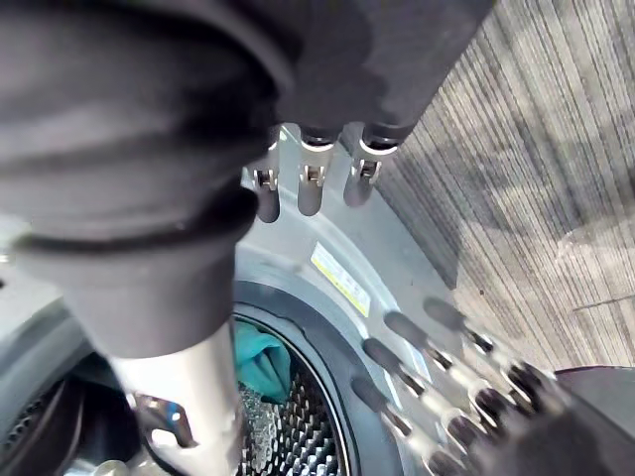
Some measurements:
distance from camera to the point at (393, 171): 18 in.
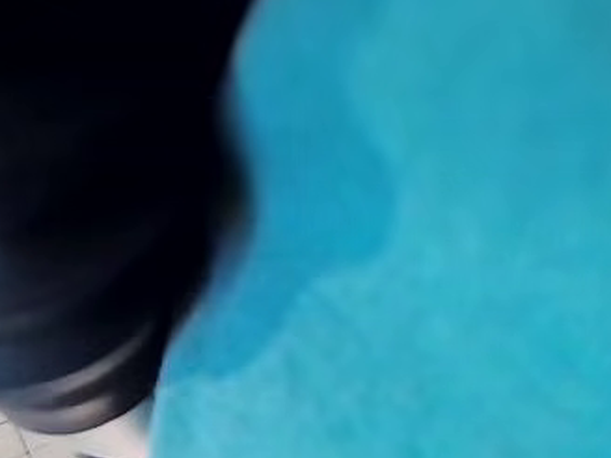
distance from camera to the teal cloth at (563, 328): 2 in.
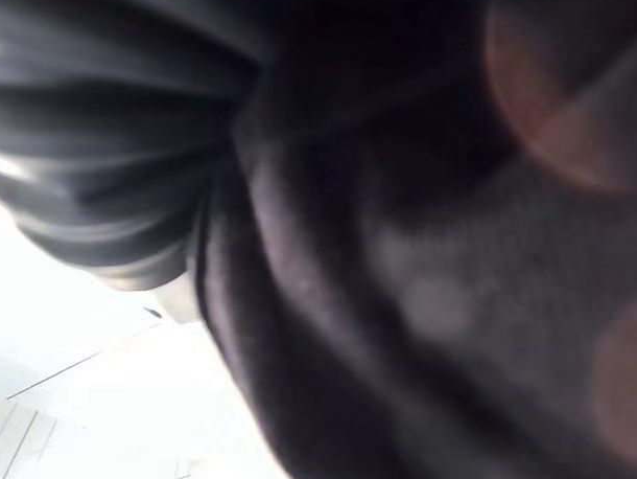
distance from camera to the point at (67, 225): 3 in.
